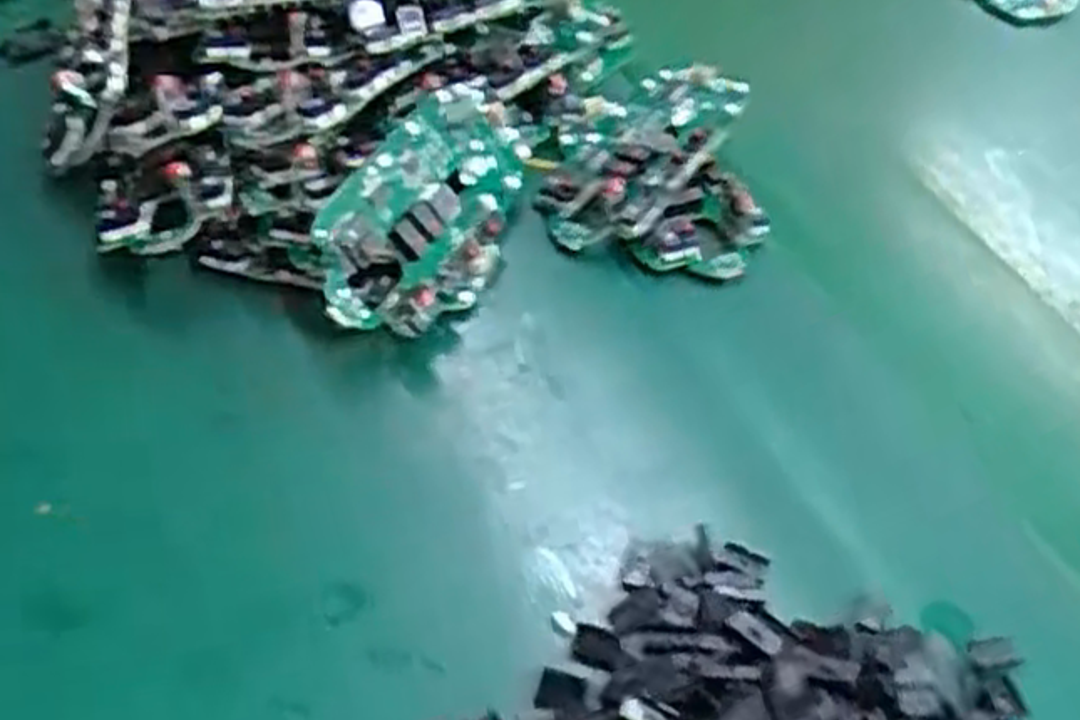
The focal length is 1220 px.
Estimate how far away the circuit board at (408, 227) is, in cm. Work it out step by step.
Edges: (517, 126), (334, 324)
Physical size ≈ 8.7 cm
Size in pixels = √((517 − 334)² + (324 − 126)²) = 270 px
Depth = focal length × physical size / size in pixels = 1220 × 8.7 / 270 = 39.3 cm
